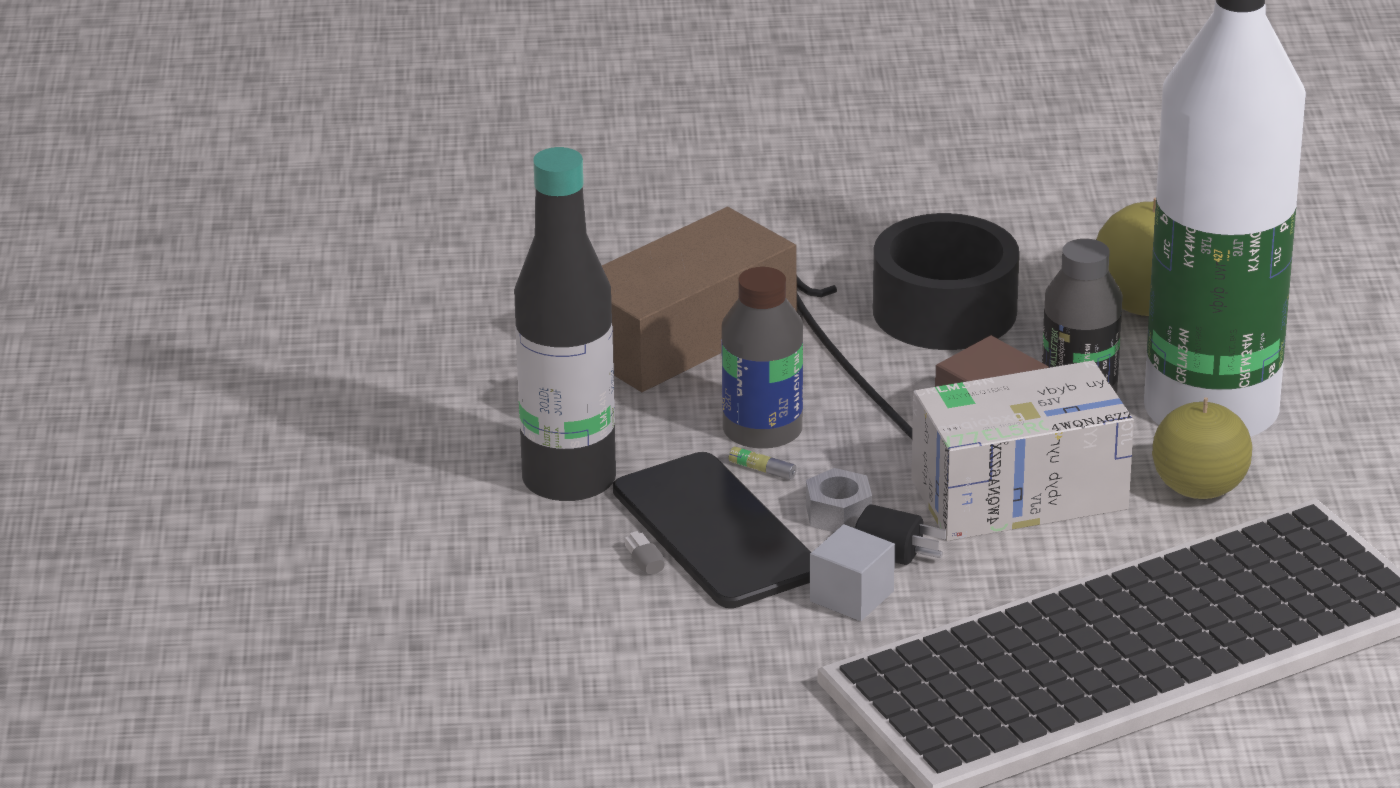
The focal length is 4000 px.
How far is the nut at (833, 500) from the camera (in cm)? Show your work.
True size ≈ 4.0 cm
Opposite edges: (806, 500), (871, 500)
Size in the image = 871 - 806 = 65 px
Depth = focal length × true size / size in the image = 4000 × 4.0 / 65 = 246.2 cm
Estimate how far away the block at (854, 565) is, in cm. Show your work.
True size ≈ 5.1 cm
Opposite edges: (836, 611), (867, 533)
Size in the image = √((867 - 836)² + (611 - 533)²) = 84 px
Depth = focal length × true size / size in the image = 4000 × 5.1 / 84 = 242.9 cm
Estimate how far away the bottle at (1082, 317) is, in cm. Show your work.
True size ≈ 7.9 cm
Opposite edges: (1080, 362), (1087, 239)
Size in the image = √((1087 - 1080)² + (362 - 239)²) = 123 px
Depth = focal length × true size / size in the image = 4000 × 7.9 / 123 = 256.9 cm
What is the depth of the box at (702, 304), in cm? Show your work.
True size ≈ 8.4 cm
Opposite edges: (668, 234), (721, 343)
Size in the image = √((721 - 668)² + (343 - 234)²) = 121 px
Depth = focal length × true size / size in the image = 4000 × 8.4 / 121 = 277.7 cm
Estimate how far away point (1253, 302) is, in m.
2.516
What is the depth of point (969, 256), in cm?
272.1
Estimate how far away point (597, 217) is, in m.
2.813
